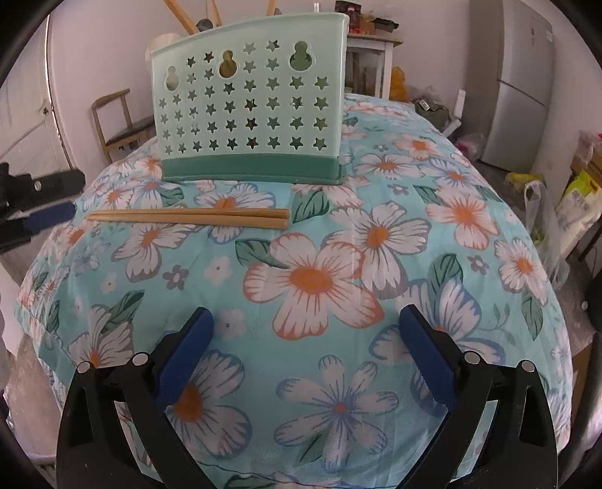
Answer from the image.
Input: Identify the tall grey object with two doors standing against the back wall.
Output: It is a refrigerator.
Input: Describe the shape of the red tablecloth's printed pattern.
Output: The tablecloth is blue, with a flower print.
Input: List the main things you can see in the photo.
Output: Perforated basket, chopsticks, floral tablecloth, chair, fridge, plastic bags, gripper
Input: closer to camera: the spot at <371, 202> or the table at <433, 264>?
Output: The table at <433, 264>.
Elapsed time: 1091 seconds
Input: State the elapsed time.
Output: 1091 seconds
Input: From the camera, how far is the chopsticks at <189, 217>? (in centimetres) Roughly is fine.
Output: 15 cm.
